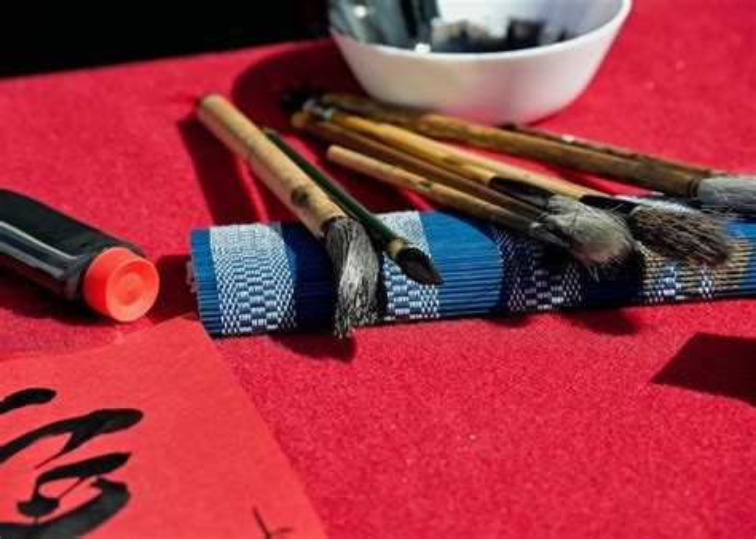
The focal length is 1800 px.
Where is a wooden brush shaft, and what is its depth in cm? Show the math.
Location: (520, 145)
Edges: (322, 98), (696, 187)
Size in pixels = √((696 − 322)² + (187 − 98)²) = 384 px
Real size ≈ 19.9 cm
Distance from the camera = focal length × real size ÷ size in pixels = 1800 × 19.9 ÷ 384 = 93.3 cm
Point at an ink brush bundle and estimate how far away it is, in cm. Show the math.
Location: (310, 212)
Edges: (211, 94), (374, 318)
Size in pixels = √((374 − 211)² + (318 − 94)²) = 277 px
Real size ≈ 12.7 cm
Distance from the camera = focal length × real size ÷ size in pixels = 1800 × 12.7 ÷ 277 = 82.5 cm
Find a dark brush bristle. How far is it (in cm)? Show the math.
Location: (353, 275)
Edges: (346, 219), (358, 326)
Size in pixels = √((358 − 346)² + (326 − 219)²) = 108 px
Real size ≈ 4.7 cm
Distance from the camera = focal length × real size ÷ size in pixels = 1800 × 4.7 ÷ 108 = 78.3 cm
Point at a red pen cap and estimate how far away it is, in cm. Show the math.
Location: (122, 284)
Edges: (86, 270), (155, 299)
Size in pixels = √((155 − 86)² + (299 − 270)²) = 75 px
Real size ≈ 3.4 cm
Distance from the camera = focal length × real size ÷ size in pixels = 1800 × 3.4 ÷ 75 = 81.6 cm
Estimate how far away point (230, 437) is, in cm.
73.2
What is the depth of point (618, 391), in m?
0.76
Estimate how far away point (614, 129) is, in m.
1.01
